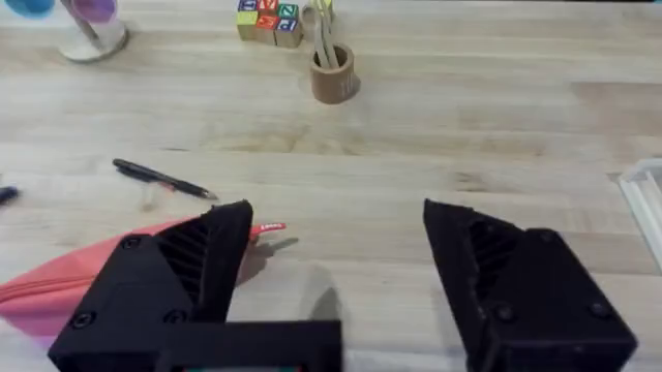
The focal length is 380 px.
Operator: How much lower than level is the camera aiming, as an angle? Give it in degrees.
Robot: 61
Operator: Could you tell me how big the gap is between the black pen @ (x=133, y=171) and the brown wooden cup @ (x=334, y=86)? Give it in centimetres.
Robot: 18.3
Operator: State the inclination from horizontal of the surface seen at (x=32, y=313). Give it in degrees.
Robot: 70
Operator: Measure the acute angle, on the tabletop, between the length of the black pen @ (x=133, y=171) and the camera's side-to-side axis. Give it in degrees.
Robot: 20
